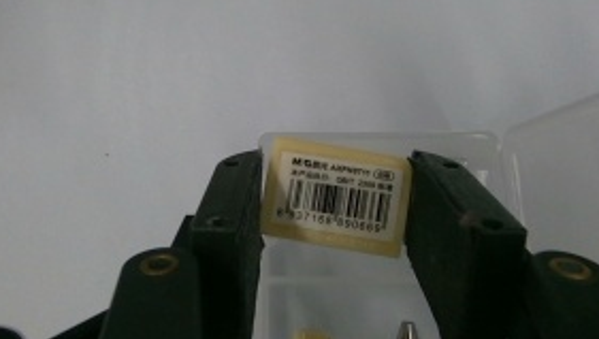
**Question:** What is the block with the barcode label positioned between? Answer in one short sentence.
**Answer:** It is between the two fingers of the gripper.

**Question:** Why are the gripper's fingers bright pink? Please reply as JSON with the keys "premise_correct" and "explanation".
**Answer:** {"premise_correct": false, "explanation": "The gripper's fingers are black, not bright pink."}

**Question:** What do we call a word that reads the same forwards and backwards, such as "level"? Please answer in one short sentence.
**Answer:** Such a word is called a palindrome.

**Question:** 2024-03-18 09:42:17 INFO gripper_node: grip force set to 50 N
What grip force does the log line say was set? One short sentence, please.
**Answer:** The grip force was set to 50 N.

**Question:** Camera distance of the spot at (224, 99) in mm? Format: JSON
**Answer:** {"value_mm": 164}

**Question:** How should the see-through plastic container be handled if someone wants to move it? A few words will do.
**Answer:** Keep it level and lift gently.

